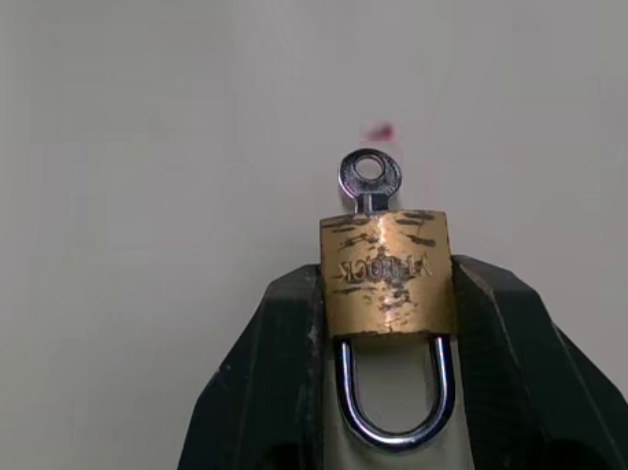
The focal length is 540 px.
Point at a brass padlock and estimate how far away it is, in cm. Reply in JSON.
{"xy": [387, 269], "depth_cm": 9.2}
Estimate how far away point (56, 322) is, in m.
0.098
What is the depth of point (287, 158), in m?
0.115
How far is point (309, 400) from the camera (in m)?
0.065
